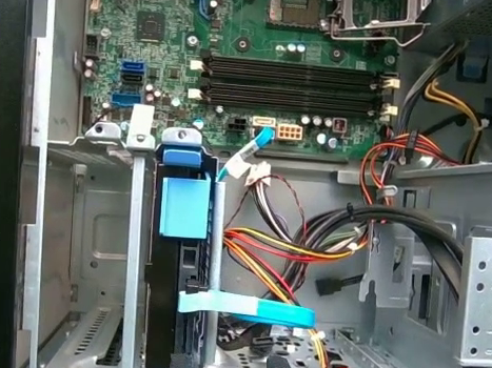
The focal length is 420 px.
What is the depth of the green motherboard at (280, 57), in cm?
32.8
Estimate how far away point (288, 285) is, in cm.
28.1
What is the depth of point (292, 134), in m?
0.321
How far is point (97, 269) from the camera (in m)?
0.338
